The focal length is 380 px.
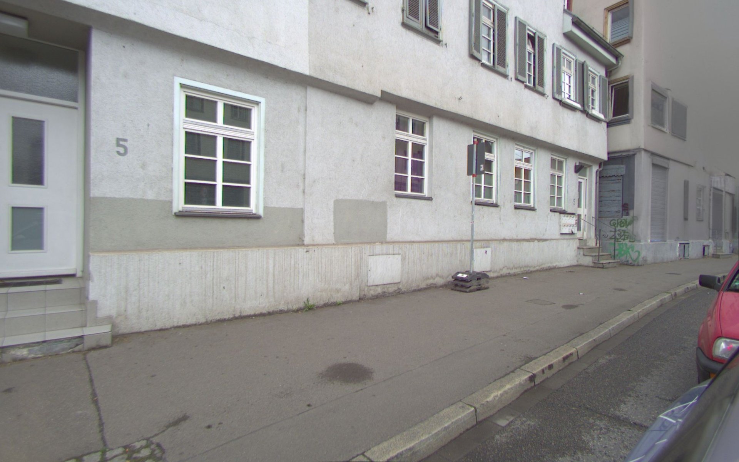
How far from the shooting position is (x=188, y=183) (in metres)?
5.06

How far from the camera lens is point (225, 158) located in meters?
5.36

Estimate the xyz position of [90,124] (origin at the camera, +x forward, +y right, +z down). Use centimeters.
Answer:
(438, -314, -113)

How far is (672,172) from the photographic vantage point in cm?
1410

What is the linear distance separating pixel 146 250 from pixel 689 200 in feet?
61.6

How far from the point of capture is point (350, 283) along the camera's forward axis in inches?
253

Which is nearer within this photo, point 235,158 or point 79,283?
point 79,283

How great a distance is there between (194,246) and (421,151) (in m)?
5.05

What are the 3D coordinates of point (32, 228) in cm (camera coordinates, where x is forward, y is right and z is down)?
(470, -409, 3)

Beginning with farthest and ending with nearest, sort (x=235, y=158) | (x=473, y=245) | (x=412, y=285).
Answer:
(x=473, y=245) → (x=412, y=285) → (x=235, y=158)

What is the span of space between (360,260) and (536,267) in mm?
6428

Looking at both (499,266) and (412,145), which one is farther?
(499,266)

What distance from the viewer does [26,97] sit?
4.60m

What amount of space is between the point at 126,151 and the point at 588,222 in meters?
14.1

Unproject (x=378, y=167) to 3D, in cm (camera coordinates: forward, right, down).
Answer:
(704, 25, -104)

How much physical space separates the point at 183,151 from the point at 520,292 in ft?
21.0

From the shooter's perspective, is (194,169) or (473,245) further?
(473,245)

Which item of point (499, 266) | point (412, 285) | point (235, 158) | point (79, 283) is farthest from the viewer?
point (499, 266)

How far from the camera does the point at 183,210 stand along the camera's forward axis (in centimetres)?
497

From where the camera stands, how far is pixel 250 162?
5.57m

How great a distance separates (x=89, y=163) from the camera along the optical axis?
4421mm

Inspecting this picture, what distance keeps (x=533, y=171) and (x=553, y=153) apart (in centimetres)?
142

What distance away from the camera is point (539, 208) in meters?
11.0
